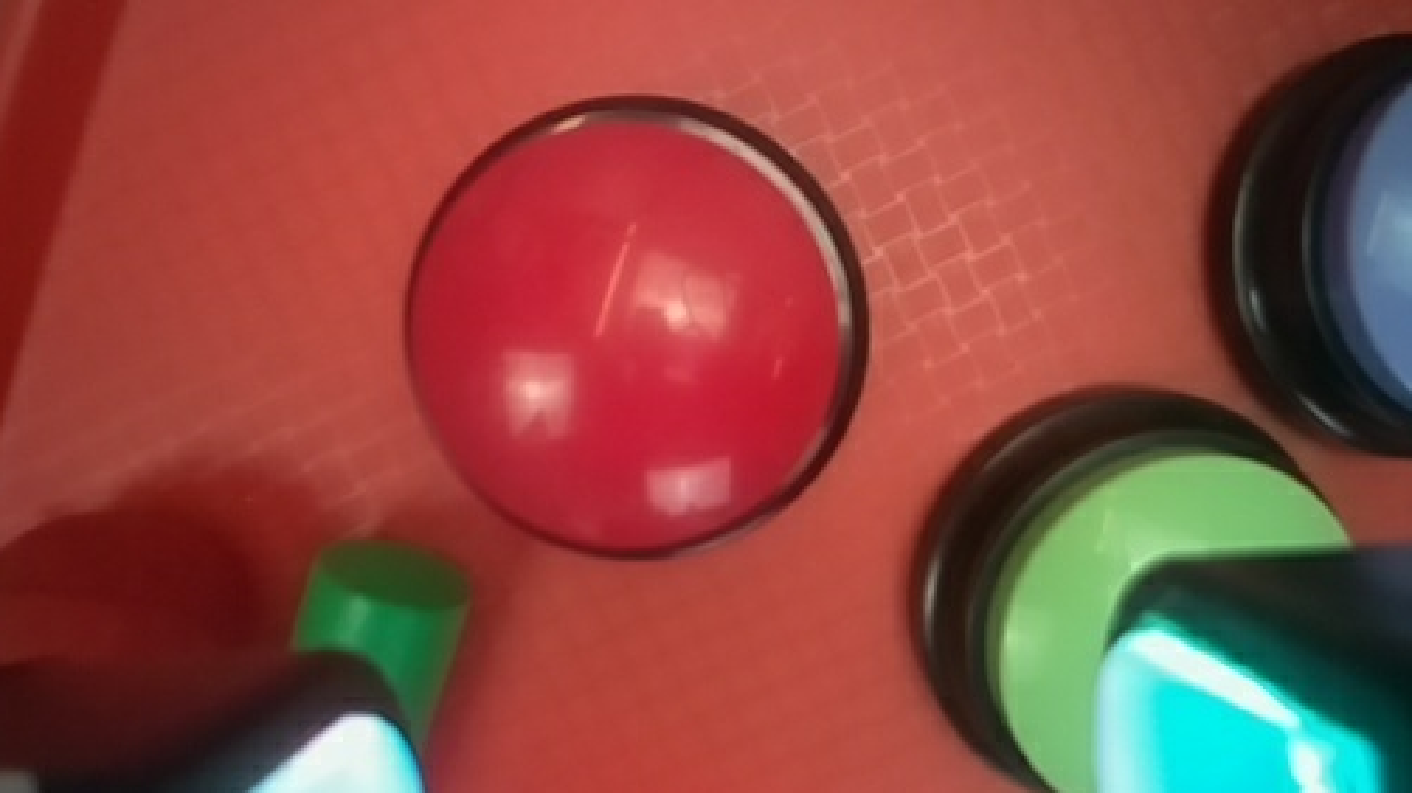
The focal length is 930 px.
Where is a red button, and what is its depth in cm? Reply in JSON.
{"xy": [631, 330], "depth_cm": 14.8}
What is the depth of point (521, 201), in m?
0.148
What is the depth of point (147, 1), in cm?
16.9
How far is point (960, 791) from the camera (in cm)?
19.7
